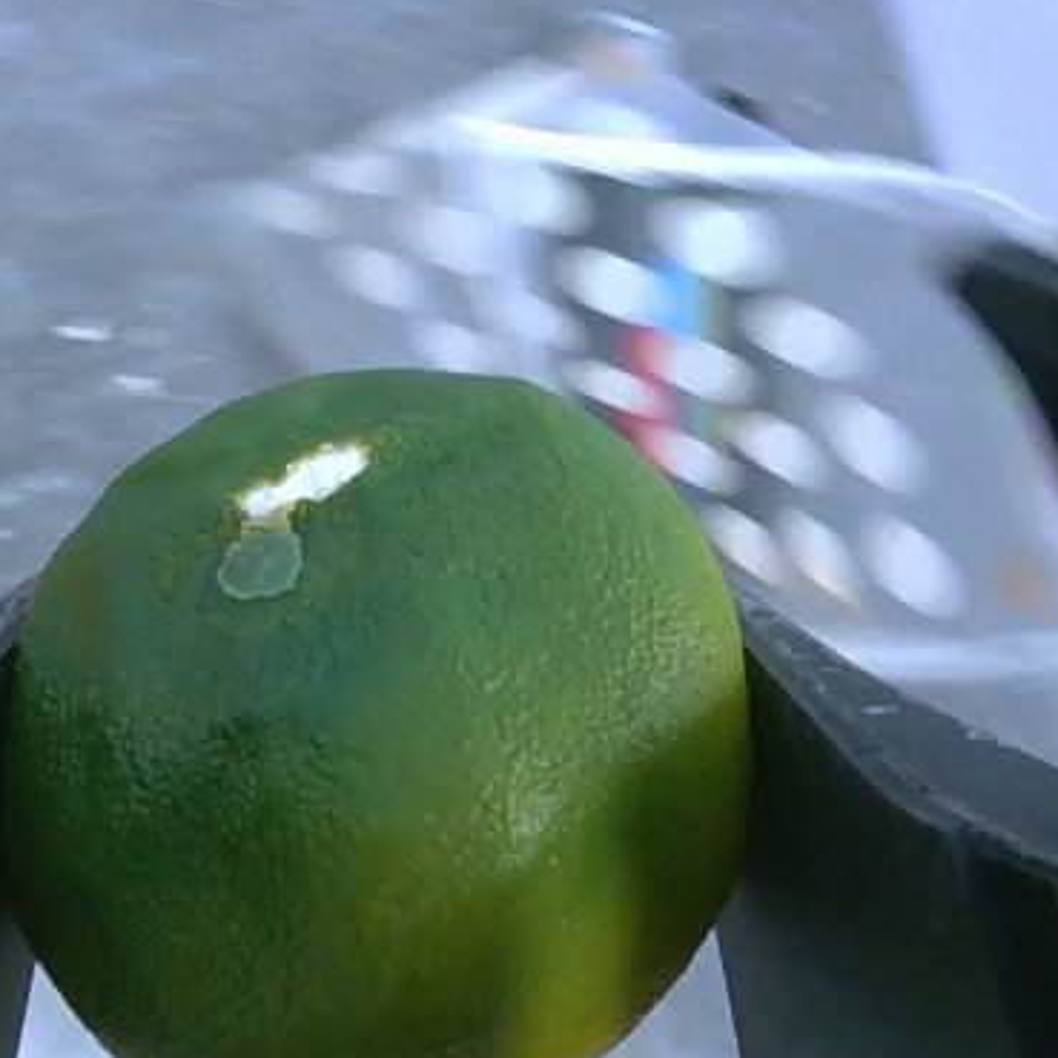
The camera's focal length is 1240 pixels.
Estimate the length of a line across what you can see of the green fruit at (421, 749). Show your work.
Real size ≈ 6.5 cm
Edges: (4, 749), (749, 749)
Apparent size = 749 - 4 = 745 px
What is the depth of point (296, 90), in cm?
48.6
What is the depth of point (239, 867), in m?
0.093
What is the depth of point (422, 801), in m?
0.093
